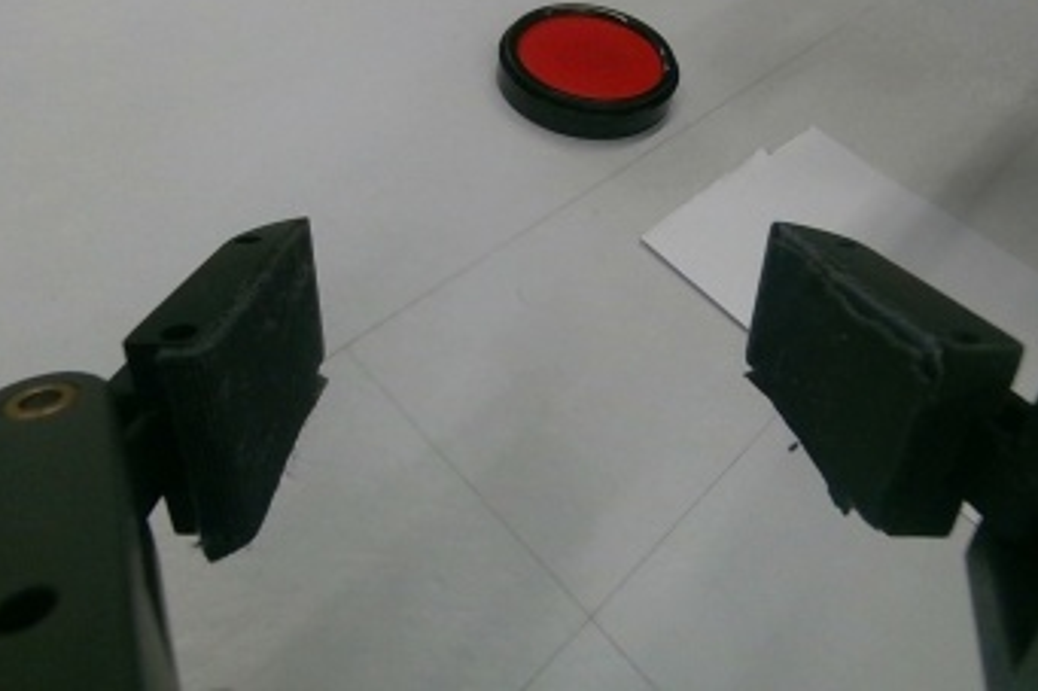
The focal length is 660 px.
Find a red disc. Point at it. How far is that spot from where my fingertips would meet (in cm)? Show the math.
Where the fingertips would meet: pixel (522, 297), depth ≈ 10.8 cm
Red disc: pixel (589, 59), depth ≈ 24.9 cm
Ahead = object depth - fingertip depth = 24.9 - 10.8 = 14.1 cm
Right of the fingertips ≈ 3.1 cm
Down from the fingertips ≈ -9.6 cm
Straight-line distance = sqrt(ahead^2 + right^2 + down^2) = sqrt(14.1^2 + 3.1^2 + (-9.6)^2) = 17.3 cm
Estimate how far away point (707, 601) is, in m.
0.15
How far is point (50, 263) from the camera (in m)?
0.19
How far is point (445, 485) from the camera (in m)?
0.16
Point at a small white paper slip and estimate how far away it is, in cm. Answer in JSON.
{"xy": [808, 184], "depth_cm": 23.8}
